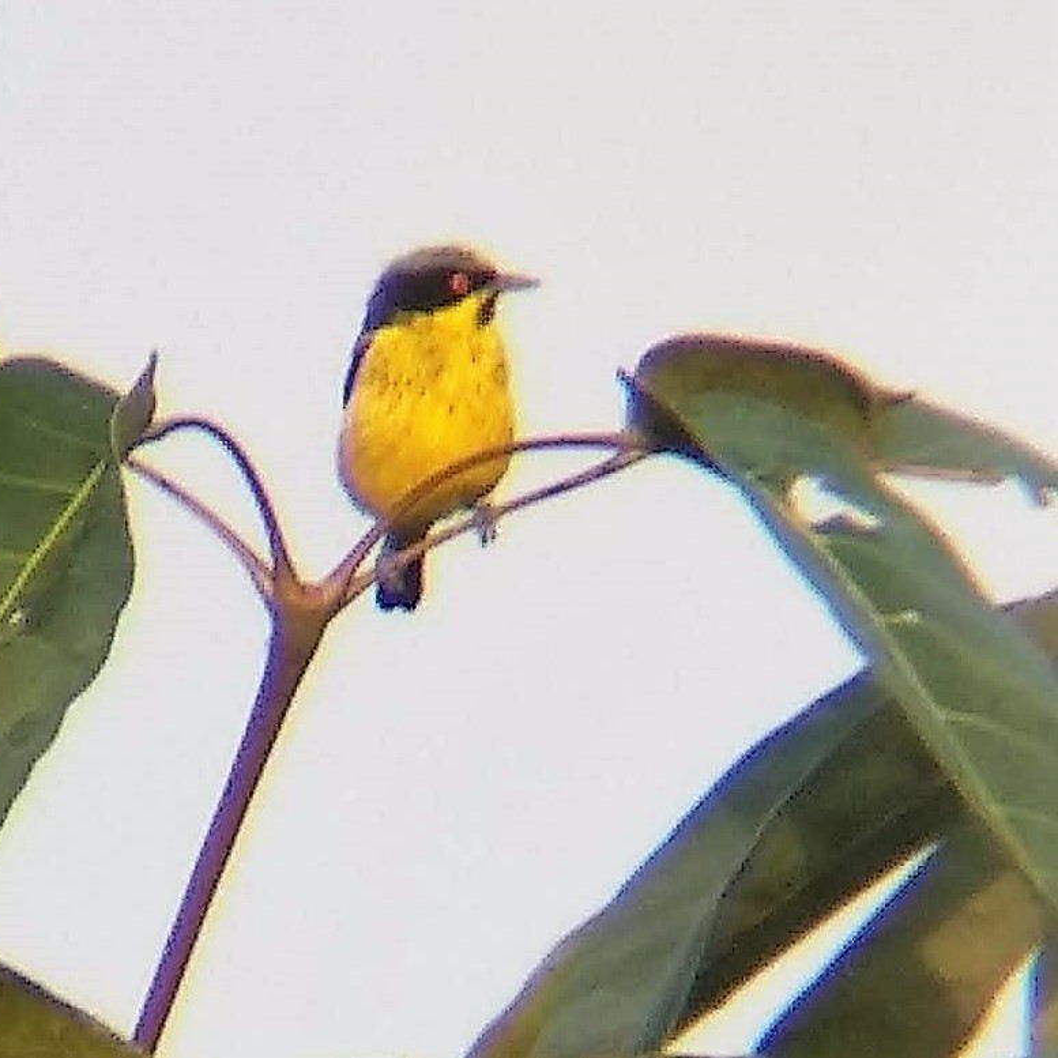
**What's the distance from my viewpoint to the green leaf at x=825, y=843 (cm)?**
70.4 cm

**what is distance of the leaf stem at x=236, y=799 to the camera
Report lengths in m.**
0.658 m

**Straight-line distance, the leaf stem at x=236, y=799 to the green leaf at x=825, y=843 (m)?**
0.139 m

